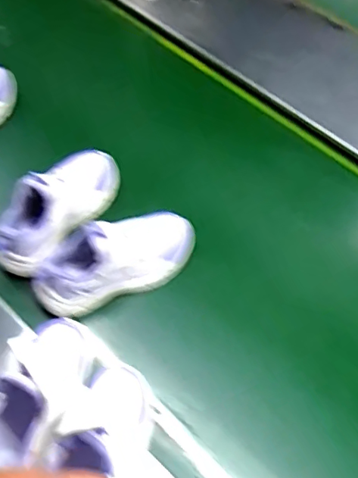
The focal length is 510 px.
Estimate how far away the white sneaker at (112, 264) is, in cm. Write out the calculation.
Opposite edges: (32, 290), (194, 228)
True span across the view ≈ 23.9 cm
Span in the image = √((194 - 32)² + (290 - 228)²) = 173 px
Distance = focal length × true span / span in the image = 510 × 23.9 / 173 = 70.5 cm
